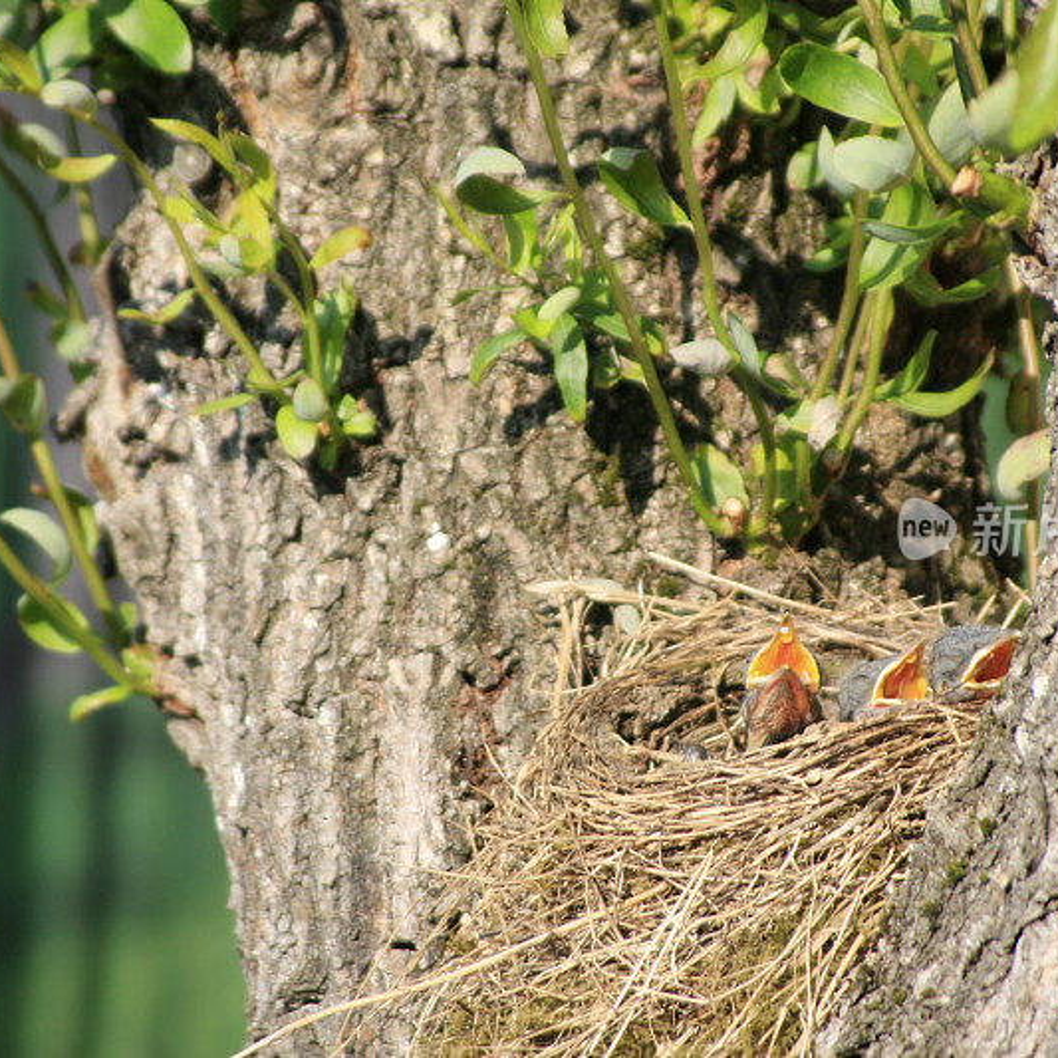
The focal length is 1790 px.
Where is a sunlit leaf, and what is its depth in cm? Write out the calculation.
Position in the image: (838, 84)
Edge pixels: (783, 54), (902, 118)
Size in pixels = √((902 - 783)² + (118 - 54)²) = 135 px
True size ≈ 4.7 cm
Distance from the camera = focal length · true size / size in pixels = 1790 · 4.7 / 135 = 62.3 cm
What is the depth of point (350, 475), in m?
0.80
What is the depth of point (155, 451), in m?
0.84
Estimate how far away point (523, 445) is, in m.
0.80
